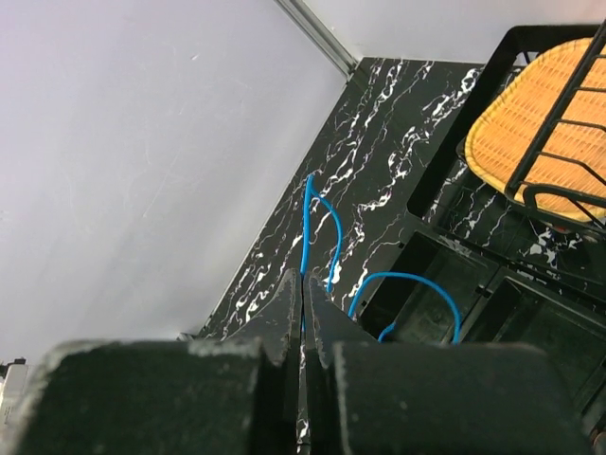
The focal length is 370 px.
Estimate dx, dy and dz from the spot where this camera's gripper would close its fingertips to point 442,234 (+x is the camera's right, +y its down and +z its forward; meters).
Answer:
(0.164, -0.016, 0.293)

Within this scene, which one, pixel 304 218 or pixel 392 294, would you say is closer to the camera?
pixel 392 294

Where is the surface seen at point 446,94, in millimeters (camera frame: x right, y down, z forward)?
(229, -225, 605)

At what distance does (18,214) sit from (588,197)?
2.422ft

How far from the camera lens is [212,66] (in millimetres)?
671

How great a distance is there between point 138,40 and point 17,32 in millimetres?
157

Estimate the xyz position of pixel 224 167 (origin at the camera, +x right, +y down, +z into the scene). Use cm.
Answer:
(-16.9, -13.2, 76.4)

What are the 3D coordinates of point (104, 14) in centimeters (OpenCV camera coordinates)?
(-30.7, -32.9, 55.6)

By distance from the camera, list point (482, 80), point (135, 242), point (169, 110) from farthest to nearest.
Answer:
point (135, 242) → point (169, 110) → point (482, 80)

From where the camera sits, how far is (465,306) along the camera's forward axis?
0.468 meters

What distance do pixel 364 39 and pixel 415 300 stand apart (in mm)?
513

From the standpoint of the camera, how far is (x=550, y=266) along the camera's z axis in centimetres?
42.4

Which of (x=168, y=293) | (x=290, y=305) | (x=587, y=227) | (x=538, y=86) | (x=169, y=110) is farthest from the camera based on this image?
(x=168, y=293)

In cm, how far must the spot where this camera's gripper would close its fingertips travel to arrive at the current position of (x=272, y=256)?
60.5

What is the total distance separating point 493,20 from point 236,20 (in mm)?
425

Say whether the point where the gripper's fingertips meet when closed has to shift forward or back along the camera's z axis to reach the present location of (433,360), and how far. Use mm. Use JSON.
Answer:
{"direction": "back", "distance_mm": 116}

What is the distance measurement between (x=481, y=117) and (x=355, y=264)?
28.2 cm

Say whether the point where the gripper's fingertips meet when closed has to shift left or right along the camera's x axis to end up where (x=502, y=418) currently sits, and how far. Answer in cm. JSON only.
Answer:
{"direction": "right", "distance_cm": 1.8}

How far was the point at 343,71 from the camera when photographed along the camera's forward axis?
81.8cm

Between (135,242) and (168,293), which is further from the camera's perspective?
(168,293)

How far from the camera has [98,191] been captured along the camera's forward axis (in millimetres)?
650

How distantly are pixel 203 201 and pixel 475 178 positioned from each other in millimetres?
515

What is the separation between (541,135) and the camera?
239 millimetres

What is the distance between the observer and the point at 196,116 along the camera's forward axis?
0.691 metres

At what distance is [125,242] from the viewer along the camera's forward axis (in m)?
0.711

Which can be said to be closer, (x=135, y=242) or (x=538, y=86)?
(x=538, y=86)

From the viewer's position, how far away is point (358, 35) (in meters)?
0.716
